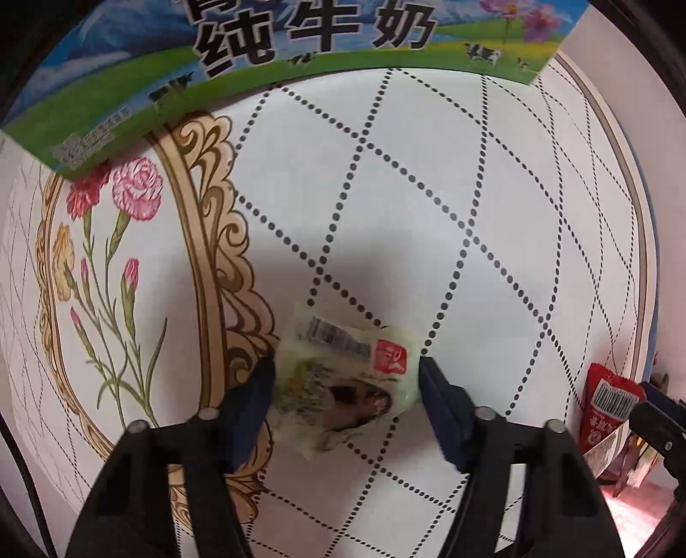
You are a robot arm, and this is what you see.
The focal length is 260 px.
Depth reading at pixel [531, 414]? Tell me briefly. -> Depth: 95 mm.
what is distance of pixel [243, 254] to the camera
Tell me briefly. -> Around 103 mm.
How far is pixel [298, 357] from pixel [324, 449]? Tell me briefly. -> Looks like 43 mm.
